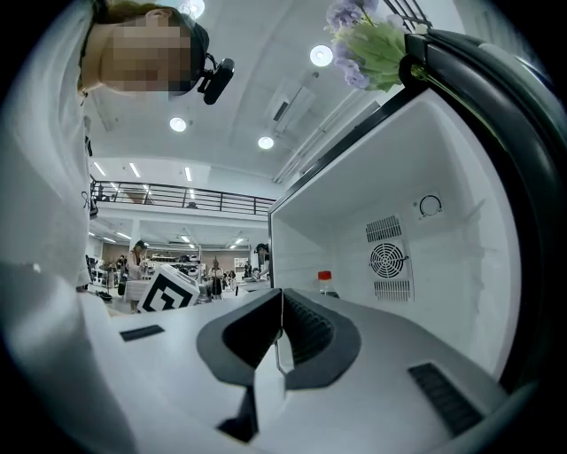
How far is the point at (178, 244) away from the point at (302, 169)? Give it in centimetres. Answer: They're about 543.2 cm apart.
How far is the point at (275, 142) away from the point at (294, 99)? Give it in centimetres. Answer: They're about 146.3 cm apart.
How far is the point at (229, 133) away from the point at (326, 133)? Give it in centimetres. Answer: They're about 286.3 cm apart.
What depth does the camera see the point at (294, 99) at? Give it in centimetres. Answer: The depth is 256.0 cm.
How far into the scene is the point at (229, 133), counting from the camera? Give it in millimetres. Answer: Roughly 3314 mm.
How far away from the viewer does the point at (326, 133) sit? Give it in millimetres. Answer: About 3429 mm.
